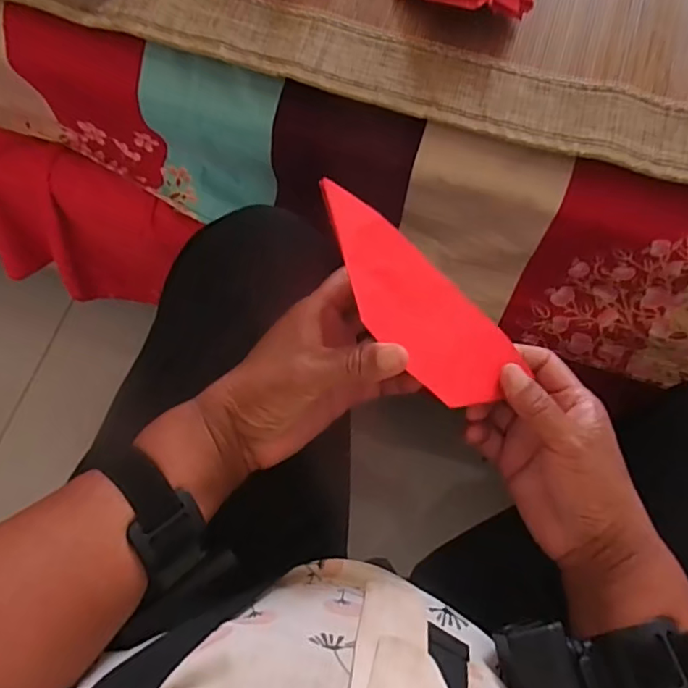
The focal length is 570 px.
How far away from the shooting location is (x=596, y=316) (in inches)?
18.31

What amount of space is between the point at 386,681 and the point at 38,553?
0.164 m

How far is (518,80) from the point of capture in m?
0.406

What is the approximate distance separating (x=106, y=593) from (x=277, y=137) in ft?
1.091

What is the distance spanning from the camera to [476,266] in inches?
18.88

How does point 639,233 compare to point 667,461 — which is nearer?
point 639,233

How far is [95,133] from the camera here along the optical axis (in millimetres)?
523

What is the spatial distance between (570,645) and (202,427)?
223mm

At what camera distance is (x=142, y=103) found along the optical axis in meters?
0.450

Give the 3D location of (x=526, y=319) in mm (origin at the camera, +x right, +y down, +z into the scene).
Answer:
(156, -21, 483)

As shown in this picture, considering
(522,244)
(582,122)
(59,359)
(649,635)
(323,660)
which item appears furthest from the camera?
(59,359)

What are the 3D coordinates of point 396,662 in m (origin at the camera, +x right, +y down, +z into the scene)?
(0.023, 0.139, 0.248)

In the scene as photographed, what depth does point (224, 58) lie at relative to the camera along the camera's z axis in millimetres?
408

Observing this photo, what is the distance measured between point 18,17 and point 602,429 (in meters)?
0.510

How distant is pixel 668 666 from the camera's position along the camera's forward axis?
0.273 meters

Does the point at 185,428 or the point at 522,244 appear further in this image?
the point at 522,244

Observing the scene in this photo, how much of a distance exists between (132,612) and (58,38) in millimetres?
419

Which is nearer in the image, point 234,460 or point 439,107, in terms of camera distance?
point 234,460

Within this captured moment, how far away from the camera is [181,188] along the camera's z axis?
51.5 cm

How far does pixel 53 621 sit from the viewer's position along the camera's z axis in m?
0.252

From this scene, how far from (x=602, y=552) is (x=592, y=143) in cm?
26.4

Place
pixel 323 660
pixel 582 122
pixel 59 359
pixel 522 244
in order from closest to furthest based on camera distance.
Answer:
pixel 323 660, pixel 582 122, pixel 522 244, pixel 59 359

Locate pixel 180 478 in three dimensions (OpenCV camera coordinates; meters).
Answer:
(-0.084, 0.069, 0.293)
